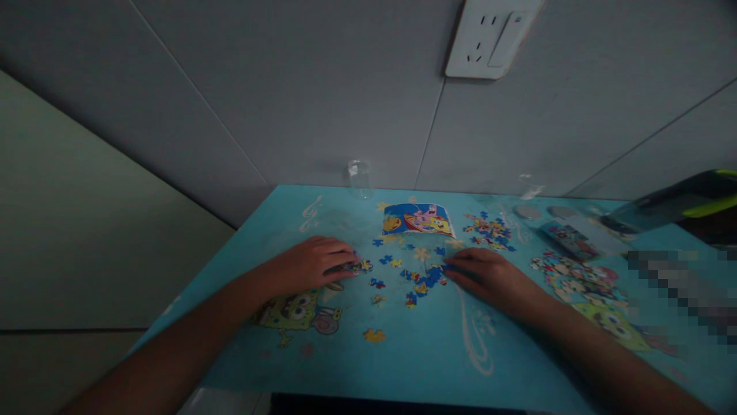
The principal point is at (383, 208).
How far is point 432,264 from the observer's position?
31.9 centimetres

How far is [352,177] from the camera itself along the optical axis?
400 mm

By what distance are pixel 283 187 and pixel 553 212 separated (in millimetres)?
684

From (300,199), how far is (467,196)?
1.399 feet

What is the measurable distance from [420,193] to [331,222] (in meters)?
0.252

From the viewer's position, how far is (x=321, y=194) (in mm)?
457

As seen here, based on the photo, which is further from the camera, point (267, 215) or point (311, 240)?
point (267, 215)

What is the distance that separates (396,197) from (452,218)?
0.492 ft

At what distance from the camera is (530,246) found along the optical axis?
358mm

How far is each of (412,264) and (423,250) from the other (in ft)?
0.146

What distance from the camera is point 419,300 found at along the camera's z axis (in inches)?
10.74

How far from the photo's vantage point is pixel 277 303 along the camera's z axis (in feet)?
0.865

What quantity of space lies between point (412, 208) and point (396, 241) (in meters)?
0.101

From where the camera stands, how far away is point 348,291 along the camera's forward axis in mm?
282

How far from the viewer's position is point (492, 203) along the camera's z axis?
445mm

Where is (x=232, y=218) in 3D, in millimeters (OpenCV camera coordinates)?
(-474, 43, 563)

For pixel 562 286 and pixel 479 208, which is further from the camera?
pixel 479 208

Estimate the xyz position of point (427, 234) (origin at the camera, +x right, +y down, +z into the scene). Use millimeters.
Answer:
(91, 71, 363)

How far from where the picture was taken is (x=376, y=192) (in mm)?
476

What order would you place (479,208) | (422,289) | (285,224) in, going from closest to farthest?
(422,289) → (285,224) → (479,208)

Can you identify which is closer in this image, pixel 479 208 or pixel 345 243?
pixel 345 243

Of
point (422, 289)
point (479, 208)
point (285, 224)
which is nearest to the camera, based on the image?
point (422, 289)

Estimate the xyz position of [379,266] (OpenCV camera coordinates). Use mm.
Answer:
(-6, 134, 313)
